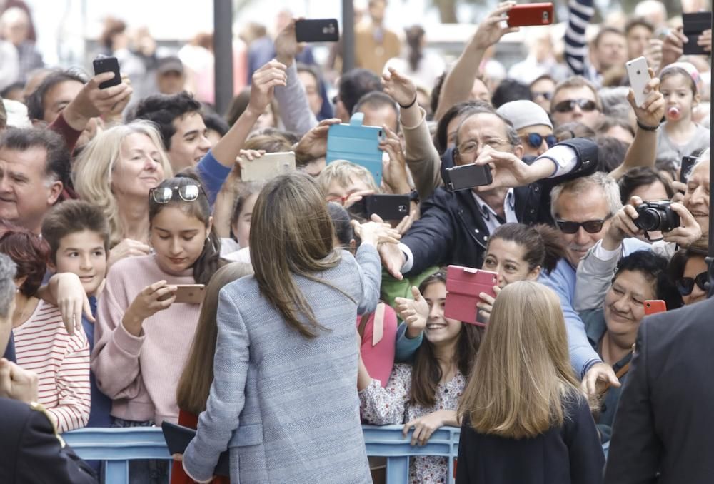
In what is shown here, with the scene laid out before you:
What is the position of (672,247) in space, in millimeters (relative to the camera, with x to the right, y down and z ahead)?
(1321, 22, 9703)

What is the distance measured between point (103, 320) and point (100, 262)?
543 mm

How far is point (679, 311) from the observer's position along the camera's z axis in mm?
5957

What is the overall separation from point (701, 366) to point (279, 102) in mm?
8303

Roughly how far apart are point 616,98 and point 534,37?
965 centimetres

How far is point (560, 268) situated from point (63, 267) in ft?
6.86

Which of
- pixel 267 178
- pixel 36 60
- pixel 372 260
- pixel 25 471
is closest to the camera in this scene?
pixel 25 471

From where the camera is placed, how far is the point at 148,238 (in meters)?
10.6

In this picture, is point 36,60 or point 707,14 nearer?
point 707,14

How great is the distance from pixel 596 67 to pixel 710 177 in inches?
575

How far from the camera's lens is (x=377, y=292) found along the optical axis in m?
7.89

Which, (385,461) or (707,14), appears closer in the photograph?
(385,461)

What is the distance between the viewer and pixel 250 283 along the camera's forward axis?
7.48 metres

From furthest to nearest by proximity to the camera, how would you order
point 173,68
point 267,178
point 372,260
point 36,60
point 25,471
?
point 36,60 → point 173,68 → point 267,178 → point 372,260 → point 25,471

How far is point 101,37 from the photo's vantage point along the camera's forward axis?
2748 cm

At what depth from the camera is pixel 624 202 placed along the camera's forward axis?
10773 millimetres

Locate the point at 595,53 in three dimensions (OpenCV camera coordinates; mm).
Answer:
(2155, -1703, 20953)

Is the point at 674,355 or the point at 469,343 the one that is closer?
the point at 674,355

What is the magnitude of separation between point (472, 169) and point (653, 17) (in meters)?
17.0

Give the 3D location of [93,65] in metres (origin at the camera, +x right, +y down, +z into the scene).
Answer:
(-1.23, -0.83, 10.82)

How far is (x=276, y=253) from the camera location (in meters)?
7.41

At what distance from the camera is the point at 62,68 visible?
13.9 metres

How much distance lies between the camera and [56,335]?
8.51m
